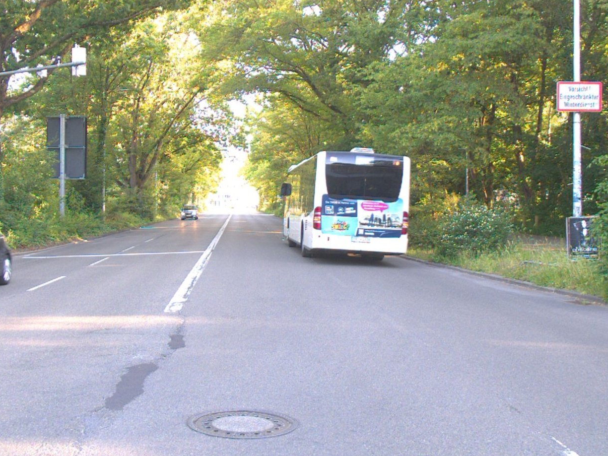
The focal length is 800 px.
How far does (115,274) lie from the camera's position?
17.8 m

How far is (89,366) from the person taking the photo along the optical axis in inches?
292

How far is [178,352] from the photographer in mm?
8294

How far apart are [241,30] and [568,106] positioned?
29.8 m

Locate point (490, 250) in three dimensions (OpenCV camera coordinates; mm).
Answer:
(4945, 558, 21743)

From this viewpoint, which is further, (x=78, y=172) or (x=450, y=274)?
(x=78, y=172)

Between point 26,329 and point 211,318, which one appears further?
point 211,318

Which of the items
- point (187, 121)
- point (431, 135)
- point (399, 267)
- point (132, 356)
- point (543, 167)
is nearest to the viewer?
point (132, 356)

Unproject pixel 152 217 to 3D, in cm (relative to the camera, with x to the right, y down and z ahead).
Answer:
(-1297, -83, 6790)

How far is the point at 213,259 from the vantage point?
71.3ft

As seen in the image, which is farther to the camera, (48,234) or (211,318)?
(48,234)

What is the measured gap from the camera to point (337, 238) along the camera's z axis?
67.6ft

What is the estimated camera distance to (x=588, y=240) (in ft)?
48.5

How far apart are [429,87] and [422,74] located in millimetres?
1187

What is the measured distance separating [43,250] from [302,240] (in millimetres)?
10054

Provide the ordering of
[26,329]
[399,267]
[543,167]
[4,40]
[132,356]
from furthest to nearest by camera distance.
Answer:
[543,167], [4,40], [399,267], [26,329], [132,356]

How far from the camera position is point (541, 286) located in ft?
54.8

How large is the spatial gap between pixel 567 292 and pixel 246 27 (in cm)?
3223

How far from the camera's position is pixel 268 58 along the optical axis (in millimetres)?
39478

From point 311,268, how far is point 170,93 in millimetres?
49760

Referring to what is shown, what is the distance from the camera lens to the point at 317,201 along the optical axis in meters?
20.7

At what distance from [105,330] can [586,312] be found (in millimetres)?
7293

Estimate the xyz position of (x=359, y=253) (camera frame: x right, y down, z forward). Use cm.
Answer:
(158, 71, 2340)
